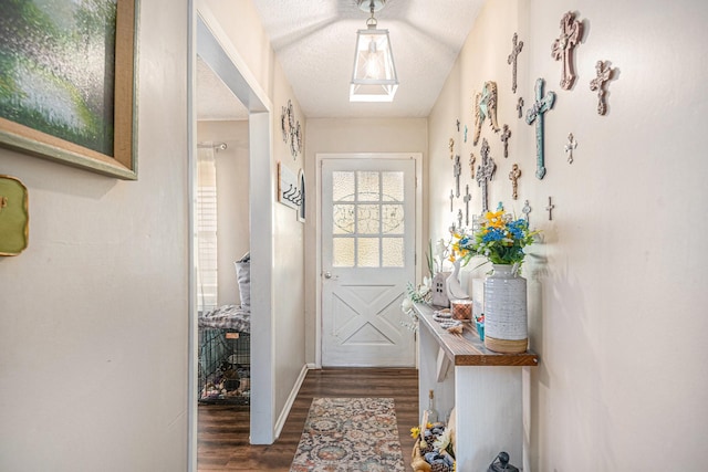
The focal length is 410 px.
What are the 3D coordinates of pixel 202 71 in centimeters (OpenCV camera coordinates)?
(-108, -118, 290)

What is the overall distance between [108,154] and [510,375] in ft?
4.60

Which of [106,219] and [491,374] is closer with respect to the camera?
[106,219]

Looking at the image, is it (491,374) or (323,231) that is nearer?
(491,374)

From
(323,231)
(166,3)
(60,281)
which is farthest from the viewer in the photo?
(323,231)

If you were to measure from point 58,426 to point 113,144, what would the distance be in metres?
0.55

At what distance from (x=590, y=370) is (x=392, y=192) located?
9.92 feet

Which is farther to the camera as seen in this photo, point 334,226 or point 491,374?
point 334,226

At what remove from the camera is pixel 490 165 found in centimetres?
192

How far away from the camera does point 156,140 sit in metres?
1.09

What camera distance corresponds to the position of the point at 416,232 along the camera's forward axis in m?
3.96

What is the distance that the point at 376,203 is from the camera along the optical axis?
397 cm

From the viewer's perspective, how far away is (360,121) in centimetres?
398

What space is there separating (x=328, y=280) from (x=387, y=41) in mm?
2409

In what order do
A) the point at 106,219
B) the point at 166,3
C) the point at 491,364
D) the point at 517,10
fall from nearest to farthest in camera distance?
the point at 106,219
the point at 166,3
the point at 491,364
the point at 517,10

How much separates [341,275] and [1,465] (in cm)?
337

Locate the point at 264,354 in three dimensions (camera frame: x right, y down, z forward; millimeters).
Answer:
(-534, 710, 2439)

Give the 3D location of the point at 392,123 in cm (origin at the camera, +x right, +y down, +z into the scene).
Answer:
(37, -111, 399)

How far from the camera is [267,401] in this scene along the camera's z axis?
8.02ft

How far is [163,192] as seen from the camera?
1.12 meters

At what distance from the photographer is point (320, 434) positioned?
256cm

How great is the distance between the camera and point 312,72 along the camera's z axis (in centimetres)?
293

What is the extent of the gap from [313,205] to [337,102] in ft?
3.25
